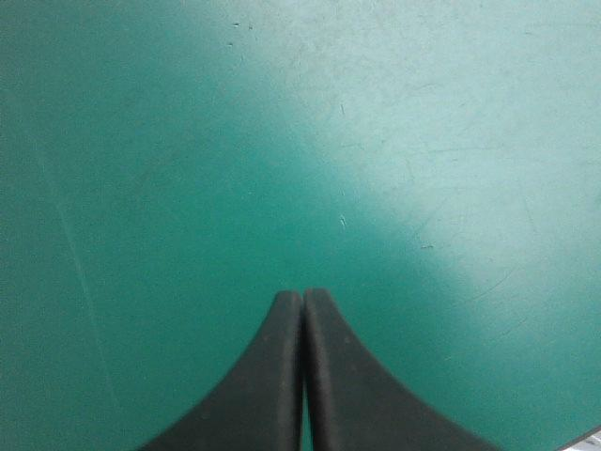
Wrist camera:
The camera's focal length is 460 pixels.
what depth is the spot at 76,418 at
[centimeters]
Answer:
31.4
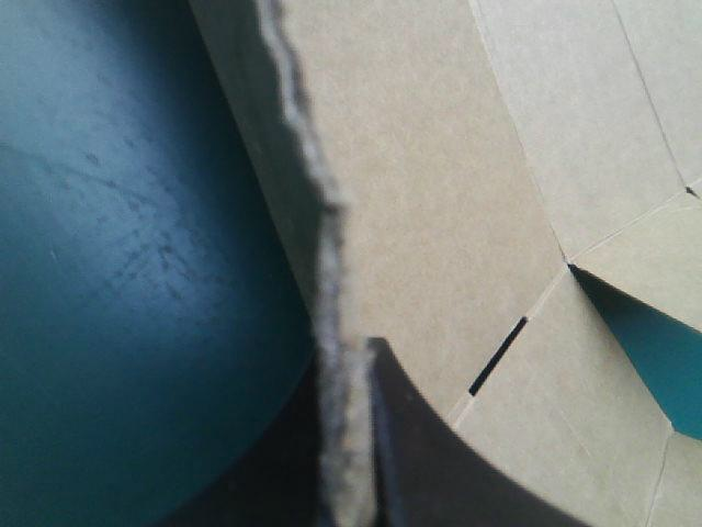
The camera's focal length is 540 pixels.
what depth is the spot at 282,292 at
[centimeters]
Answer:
24.6
